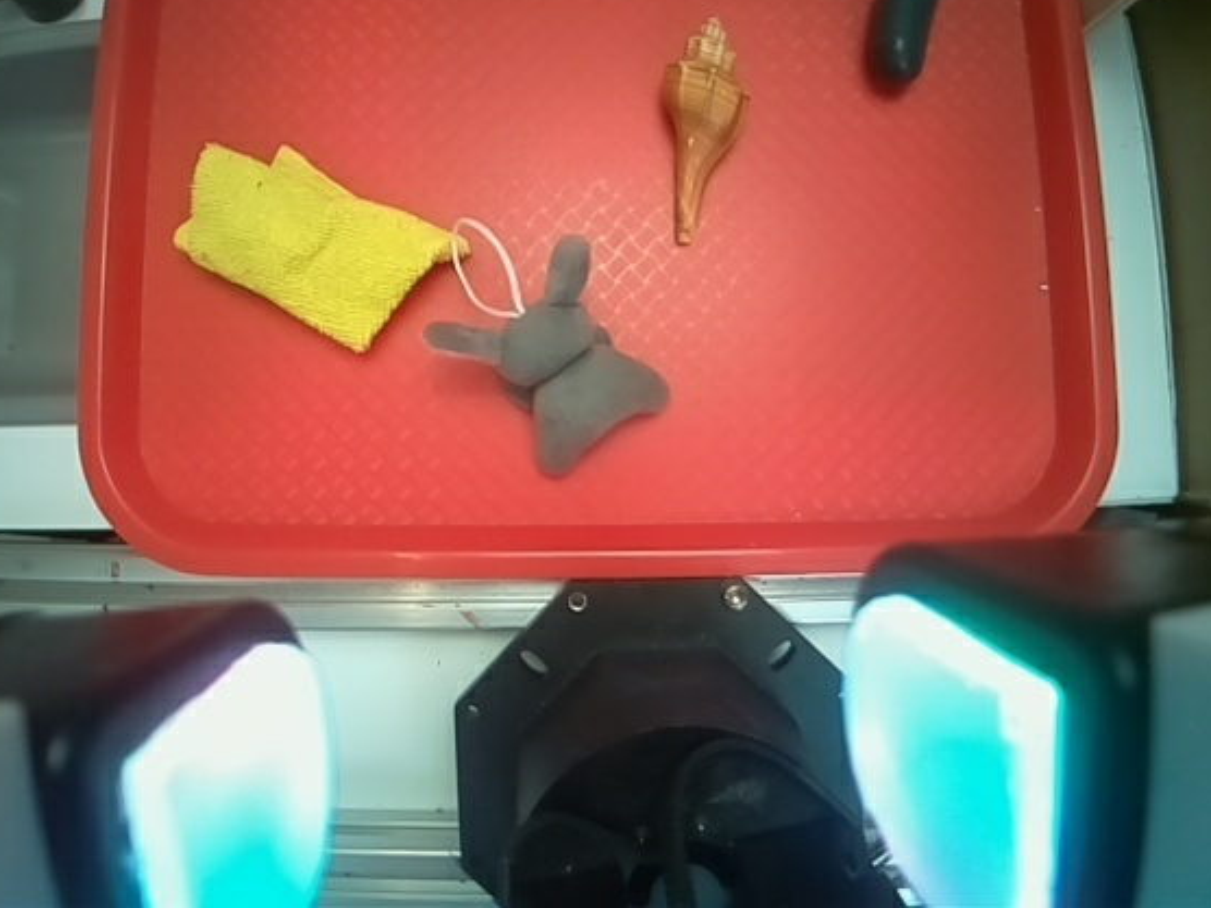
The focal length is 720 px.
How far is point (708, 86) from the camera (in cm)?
26.8
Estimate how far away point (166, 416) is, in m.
0.280
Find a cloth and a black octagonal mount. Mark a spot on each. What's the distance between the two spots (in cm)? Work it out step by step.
Cloth: pixel (312, 244), depth ≈ 26.3 cm
Black octagonal mount: pixel (654, 702), depth ≈ 22.3 cm
Difference in the image plane ≈ 19.5 cm
Depth difference = 26.3 - 22.3 = 4.0 cm
Distance = √(difference in the image plane² + depth difference²) = √(19.5² + 4.0²) = 19.9 cm
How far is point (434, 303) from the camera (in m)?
0.284
